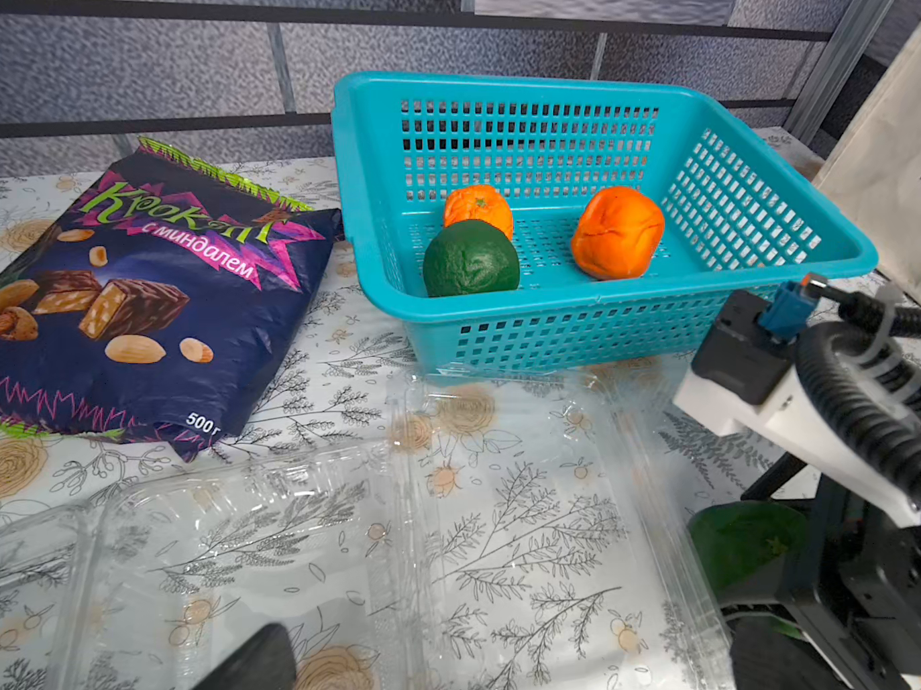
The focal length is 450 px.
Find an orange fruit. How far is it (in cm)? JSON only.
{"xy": [622, 222], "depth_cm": 35.6}
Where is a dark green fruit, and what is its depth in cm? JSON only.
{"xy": [470, 259], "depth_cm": 30.3}
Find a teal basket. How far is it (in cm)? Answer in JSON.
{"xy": [551, 139], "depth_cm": 41.9}
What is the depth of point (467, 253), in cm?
30.4
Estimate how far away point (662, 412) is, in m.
0.339
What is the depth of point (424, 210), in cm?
41.5
